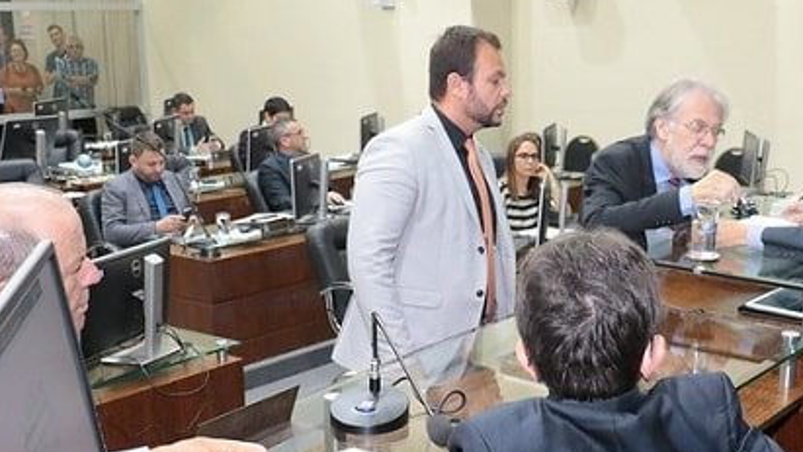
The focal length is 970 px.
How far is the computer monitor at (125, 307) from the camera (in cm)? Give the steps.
Edges: (170, 242), (88, 361)
True size across the view ≈ 41.3 cm
Apparent size = √((170 - 88)² + (361 - 242)²) = 145 px
Depth = focal length · true size / apparent size = 970 · 41.3 / 145 = 276.3 cm
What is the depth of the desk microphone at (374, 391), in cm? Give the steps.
Edges: (380, 324), (332, 423)
True size across the view ≈ 19.4 cm
Apparent size = √((380 - 332)² + (423 - 324)²) = 110 px
Depth = focal length · true size / apparent size = 970 · 19.4 / 110 = 171.1 cm
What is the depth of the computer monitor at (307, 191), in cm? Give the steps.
Edges: (308, 153), (310, 218)
True size across the view ≈ 33.1 cm
Apparent size = √((310 - 308)² + (218 - 153)²) = 65 px
Depth = focal length · true size / apparent size = 970 · 33.1 / 65 = 494.0 cm
